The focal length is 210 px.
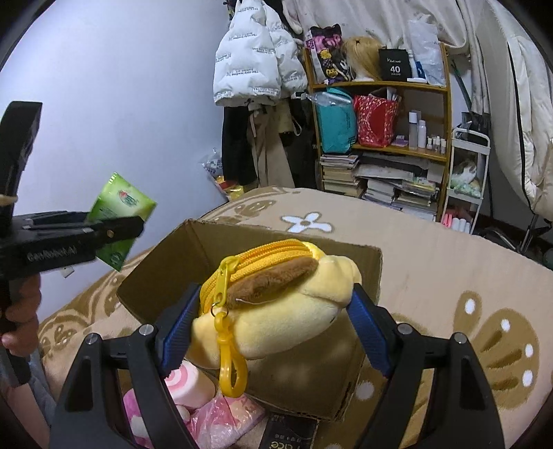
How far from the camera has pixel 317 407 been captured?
0.150 metres

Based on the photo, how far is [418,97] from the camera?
2.489ft

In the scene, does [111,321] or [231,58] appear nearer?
[111,321]

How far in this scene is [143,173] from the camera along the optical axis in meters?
0.981

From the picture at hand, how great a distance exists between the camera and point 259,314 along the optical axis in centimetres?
9.0

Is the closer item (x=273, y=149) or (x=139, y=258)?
(x=139, y=258)

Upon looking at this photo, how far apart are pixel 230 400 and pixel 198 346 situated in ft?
0.462

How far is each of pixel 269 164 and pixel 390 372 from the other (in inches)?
46.52

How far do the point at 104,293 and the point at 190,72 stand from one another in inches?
48.47

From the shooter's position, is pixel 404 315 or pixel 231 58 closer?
pixel 404 315

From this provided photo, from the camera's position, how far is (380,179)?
969mm

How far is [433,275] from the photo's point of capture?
0.255 metres

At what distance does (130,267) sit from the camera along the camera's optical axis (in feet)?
1.318

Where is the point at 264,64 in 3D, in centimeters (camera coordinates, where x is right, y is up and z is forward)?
(-4.8, 68.6, 69.3)

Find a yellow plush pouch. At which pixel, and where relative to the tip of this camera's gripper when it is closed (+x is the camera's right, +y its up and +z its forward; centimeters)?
(276, 307), offset (-0.1, 0.1, -3.8)

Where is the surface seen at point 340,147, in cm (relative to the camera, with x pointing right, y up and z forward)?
(32.1, 40.0, 96.5)

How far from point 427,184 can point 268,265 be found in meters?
1.075

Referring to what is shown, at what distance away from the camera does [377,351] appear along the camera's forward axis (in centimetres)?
6.6
